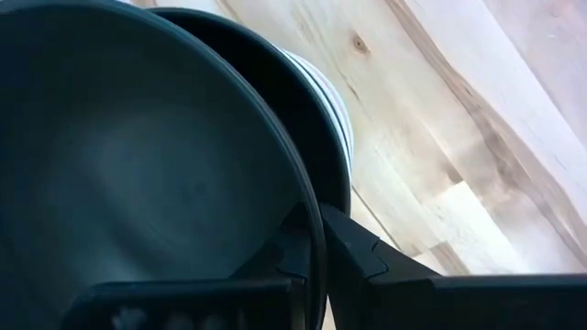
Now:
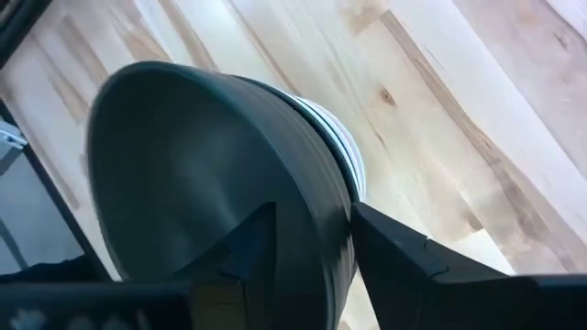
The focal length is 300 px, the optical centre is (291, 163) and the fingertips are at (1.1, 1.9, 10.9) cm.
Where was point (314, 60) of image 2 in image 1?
[277, 4]
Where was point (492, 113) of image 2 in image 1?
[473, 55]
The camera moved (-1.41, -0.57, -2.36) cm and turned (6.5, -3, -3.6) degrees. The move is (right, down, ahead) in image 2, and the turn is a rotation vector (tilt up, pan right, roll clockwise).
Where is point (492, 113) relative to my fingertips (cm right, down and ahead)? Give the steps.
In image 1: (473, 55)
Lens distortion: small
With the camera's turn undone = (473, 55) rotated by (-6.5, 3, 3.6) degrees = (494, 101)
Disparity in y = 101 - 113 = -12 px
Pixels from centre = 101 - 163 = -62 px
Depth = (focal length * move down - pixels from centre * move ahead) / disparity = (300 * (-0.57) - (-62) * (-2.36)) / (-12) = (-171 - 146.32) / (-12) = -317.32 / (-12) = 26.4 cm
Right of the camera: about 18.0 cm
Down from the camera: about -4.5 cm
From the fingertips = (right, down, depth) - fingertips = (18.0, -4.5, 26.4) - (1.1, 1.9, 10.9) = (16.9, -6.4, 15.5) cm
Between the fingers? no
